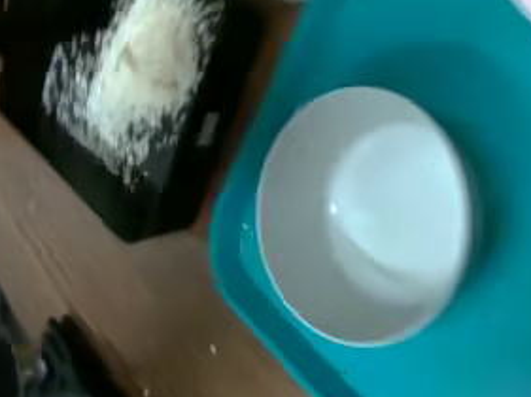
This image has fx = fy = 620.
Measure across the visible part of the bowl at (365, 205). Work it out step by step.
Real size: about 12.0 cm
Opposite edges: (364, 87), (364, 345)
Size in pixels = 345 - 87 = 258 px
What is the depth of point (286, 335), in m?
0.360
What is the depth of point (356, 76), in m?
0.350
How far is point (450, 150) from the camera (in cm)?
26.0
